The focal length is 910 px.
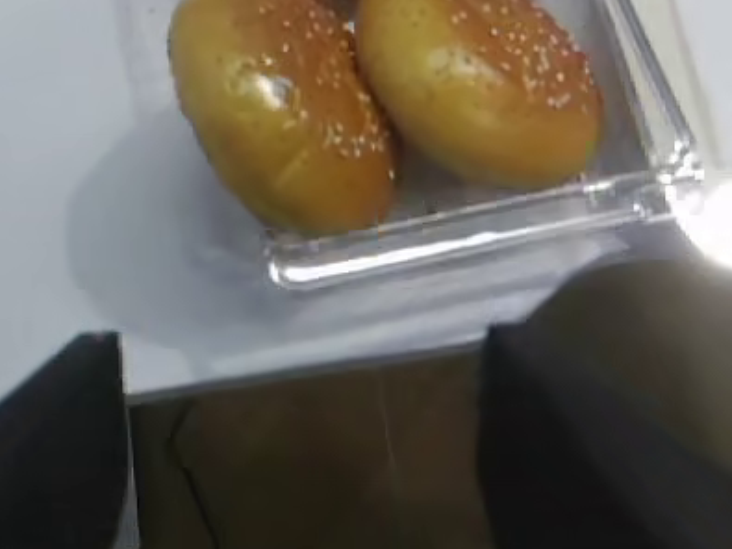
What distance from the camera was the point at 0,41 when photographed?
1.110 ft

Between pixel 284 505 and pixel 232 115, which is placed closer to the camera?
pixel 232 115

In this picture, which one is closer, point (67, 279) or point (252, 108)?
point (252, 108)

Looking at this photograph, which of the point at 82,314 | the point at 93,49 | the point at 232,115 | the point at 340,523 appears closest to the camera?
the point at 232,115

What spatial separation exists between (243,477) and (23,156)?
80.9 cm

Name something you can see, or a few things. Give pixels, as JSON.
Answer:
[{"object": "clear plastic bin", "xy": [475, 232]}]

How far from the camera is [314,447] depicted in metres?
1.096

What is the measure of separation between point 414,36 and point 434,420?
0.879 meters

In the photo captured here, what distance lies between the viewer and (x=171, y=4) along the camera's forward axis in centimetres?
34.7

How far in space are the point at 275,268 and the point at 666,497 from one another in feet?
0.667

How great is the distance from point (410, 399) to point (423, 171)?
85.5 centimetres

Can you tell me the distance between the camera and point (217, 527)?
41.90 inches

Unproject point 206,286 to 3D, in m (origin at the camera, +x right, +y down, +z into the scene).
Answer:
(-0.055, 0.004, 0.313)

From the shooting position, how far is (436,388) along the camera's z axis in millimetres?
1124

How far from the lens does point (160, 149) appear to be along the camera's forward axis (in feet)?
1.075

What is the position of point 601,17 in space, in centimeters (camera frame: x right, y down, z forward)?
(8.1, -8.9, 31.9)

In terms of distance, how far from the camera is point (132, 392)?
30.0 cm

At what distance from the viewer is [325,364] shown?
1.014 feet
